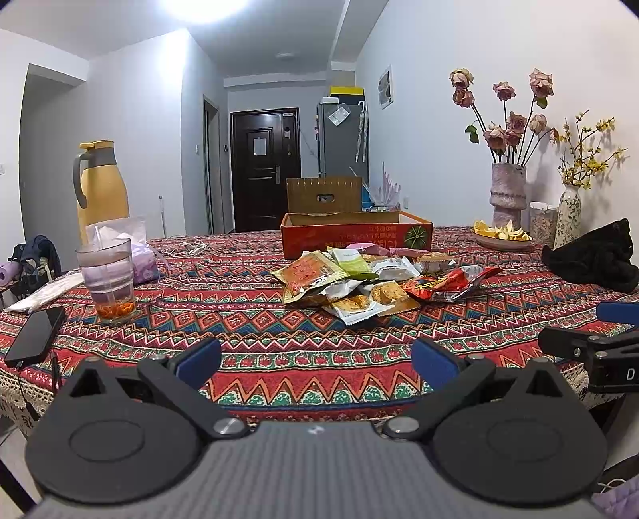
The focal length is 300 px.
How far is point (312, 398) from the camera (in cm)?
22.1
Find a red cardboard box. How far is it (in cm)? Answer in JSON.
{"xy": [398, 228], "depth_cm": 61.3}
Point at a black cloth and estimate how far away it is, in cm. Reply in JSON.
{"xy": [571, 260], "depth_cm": 43.8}
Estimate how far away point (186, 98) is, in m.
2.62
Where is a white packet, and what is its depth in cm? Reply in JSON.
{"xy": [391, 269], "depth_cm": 44.1}
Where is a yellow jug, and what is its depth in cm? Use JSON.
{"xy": [100, 190], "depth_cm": 52.7}
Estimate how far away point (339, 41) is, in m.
2.74
